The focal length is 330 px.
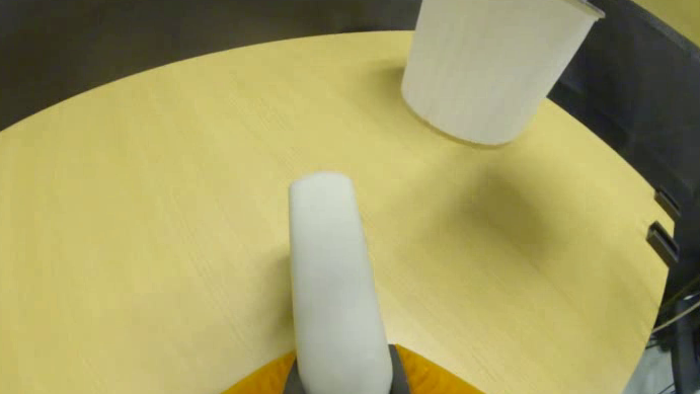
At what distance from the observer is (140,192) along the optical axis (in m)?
0.289

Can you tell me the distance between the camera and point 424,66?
0.397 m

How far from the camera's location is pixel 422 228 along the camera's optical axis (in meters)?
0.327

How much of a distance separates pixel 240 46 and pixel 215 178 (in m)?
0.364

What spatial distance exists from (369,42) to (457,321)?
0.631 meters

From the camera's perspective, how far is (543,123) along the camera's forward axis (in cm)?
55.4

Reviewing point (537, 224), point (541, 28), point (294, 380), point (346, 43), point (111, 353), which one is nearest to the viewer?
point (294, 380)

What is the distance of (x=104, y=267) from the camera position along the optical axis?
0.751 ft

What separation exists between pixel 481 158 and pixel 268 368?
40.2 centimetres

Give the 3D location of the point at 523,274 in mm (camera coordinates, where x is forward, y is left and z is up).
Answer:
(308, -186, -93)

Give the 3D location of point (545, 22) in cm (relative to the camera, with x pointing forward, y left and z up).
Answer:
(25.9, -21.1, 21.8)

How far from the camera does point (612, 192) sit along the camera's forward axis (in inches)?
17.77

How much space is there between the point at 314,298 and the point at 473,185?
12.30 inches

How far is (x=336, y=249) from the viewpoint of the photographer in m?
0.142

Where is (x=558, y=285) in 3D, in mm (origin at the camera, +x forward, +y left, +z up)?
(305, -238, -111)

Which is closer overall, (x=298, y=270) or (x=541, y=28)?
(x=298, y=270)

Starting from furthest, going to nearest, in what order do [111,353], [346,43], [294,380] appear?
[346,43] → [111,353] → [294,380]

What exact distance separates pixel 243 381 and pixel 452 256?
249 mm

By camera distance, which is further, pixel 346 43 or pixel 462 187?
pixel 346 43

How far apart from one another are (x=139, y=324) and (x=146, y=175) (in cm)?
18.1

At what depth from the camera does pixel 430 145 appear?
1.388ft

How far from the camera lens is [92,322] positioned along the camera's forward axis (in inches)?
7.58

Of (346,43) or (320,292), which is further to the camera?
(346,43)
